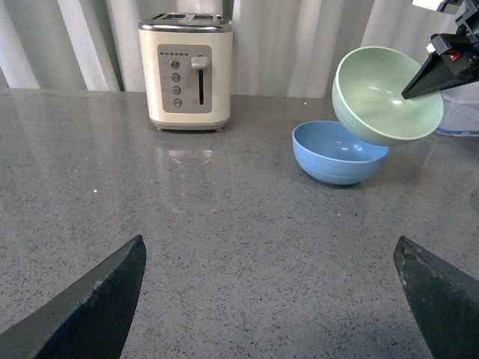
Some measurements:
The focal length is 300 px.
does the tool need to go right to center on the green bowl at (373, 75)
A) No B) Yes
B) Yes

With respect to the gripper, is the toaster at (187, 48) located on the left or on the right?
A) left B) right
A) left

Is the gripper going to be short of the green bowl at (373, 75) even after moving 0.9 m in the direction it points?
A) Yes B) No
B) No

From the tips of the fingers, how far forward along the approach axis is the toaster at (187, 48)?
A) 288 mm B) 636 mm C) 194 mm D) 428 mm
D) 428 mm

